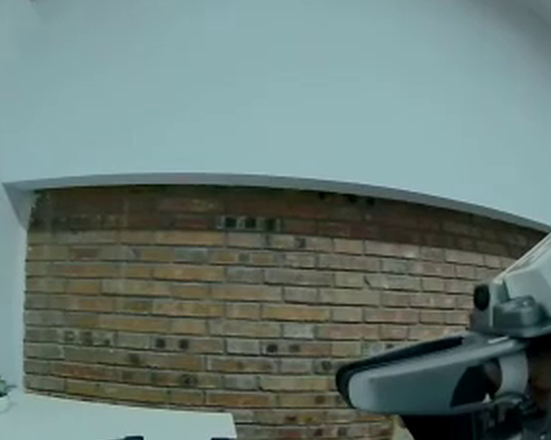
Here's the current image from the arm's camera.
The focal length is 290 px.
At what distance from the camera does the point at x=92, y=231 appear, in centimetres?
83.9 centimetres
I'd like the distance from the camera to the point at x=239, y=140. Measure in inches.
34.7 inches
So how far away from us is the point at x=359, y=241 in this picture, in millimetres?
1059 millimetres
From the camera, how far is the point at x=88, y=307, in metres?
0.767 metres
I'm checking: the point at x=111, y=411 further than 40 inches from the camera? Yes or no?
no
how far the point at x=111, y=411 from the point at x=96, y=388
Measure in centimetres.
27.1 centimetres
